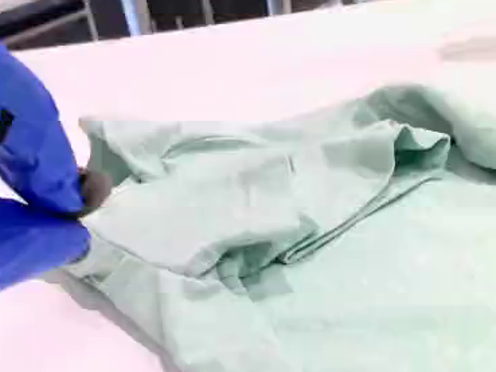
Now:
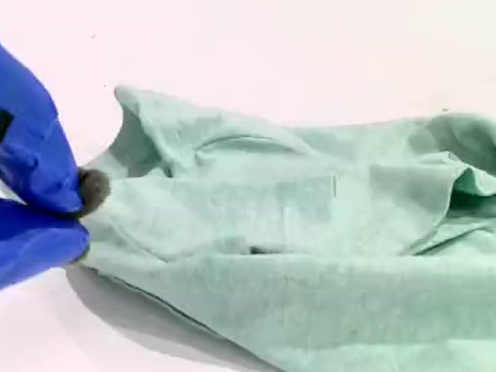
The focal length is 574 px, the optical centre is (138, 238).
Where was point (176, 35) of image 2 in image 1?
[124, 81]
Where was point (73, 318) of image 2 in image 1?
[74, 337]
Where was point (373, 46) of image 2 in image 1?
[307, 59]
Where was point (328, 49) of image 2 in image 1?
[267, 68]
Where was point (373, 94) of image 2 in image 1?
[317, 97]
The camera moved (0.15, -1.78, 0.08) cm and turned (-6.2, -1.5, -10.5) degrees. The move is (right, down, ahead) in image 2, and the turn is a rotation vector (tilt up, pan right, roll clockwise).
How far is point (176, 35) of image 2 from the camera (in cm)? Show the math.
In image 1: (124, 81)
Lens distortion: too large to triangulate
Depth ≈ 53.3 cm
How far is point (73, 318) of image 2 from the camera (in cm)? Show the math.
In image 1: (74, 337)
Lens distortion: too large to triangulate
Depth ≈ 18.6 cm
